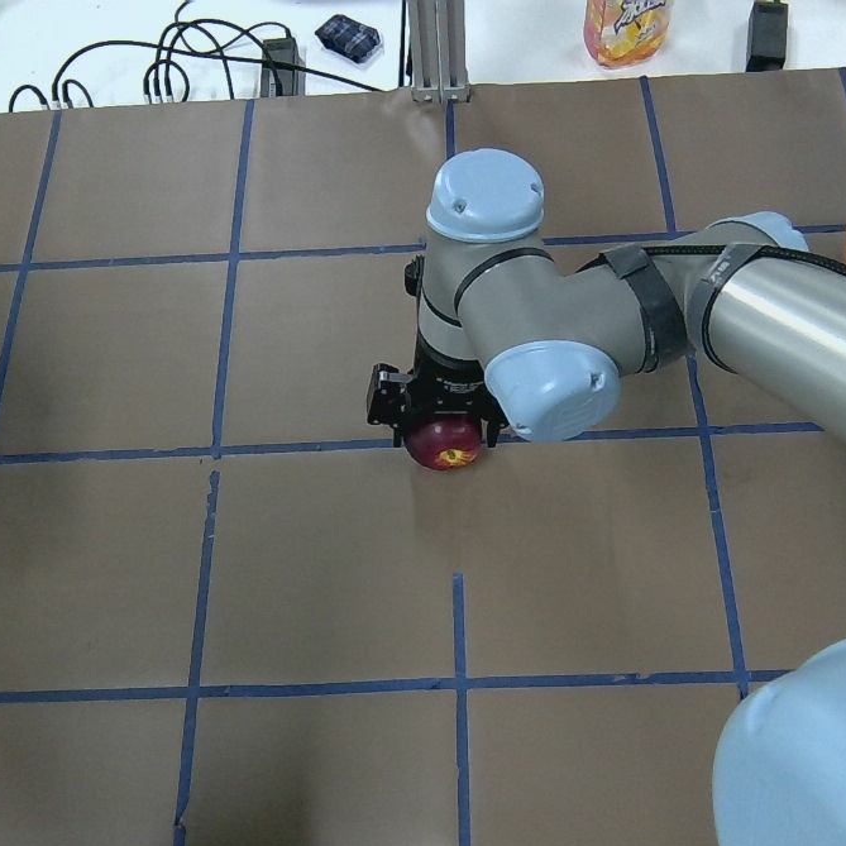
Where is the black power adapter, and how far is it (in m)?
(768, 24), 1.166 m
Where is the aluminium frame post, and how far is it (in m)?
(436, 28), 0.977 m
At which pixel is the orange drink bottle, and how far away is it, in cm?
(616, 33), 115.4 cm
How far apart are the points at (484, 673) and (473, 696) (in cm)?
2.4
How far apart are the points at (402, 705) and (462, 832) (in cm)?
11.6
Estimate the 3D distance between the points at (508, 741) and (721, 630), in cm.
21.7
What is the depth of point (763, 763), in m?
0.242
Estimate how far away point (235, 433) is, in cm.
90.2
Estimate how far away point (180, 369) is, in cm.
94.1
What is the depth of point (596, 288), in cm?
55.5
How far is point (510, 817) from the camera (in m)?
0.738
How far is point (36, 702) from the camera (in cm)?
80.0
